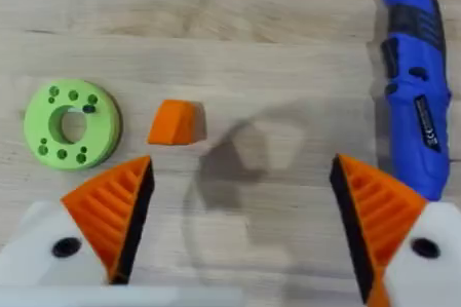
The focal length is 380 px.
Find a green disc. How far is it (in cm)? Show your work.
Pixel: (69, 96)
Endpoints: (24, 124), (120, 124)
Size in the image = 120 - 24 = 96 px
Real size ≈ 9.2 cm
Depth = focal length × real size / size in the image = 380 × 9.2 / 96 = 36.4 cm
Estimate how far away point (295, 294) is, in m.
0.370
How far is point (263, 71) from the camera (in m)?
0.368
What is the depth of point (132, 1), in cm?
37.4
